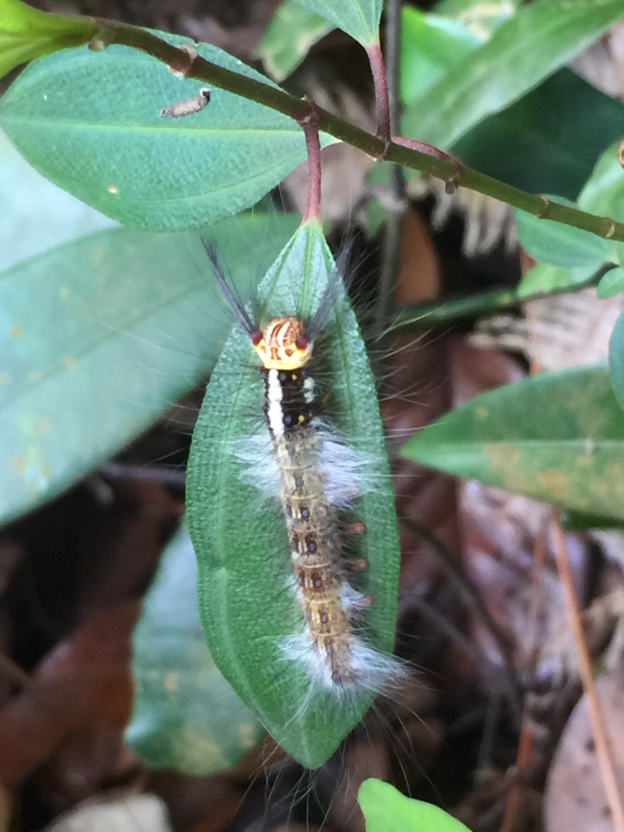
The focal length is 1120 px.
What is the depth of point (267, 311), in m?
0.12
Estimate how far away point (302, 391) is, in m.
0.12
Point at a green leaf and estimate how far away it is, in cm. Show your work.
Pixel: (261, 531)
Opposite edges: (282, 743), (307, 223)
Size in pixels = sqrt((307 - 282)**2 + (743 - 223)**2) = 521 px
Actual size ~ 5.2 cm
Distance from the camera = focal length * actual size / size in pixels = 1120 * 5.2 / 521 = 11.2 cm
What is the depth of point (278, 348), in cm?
11.3
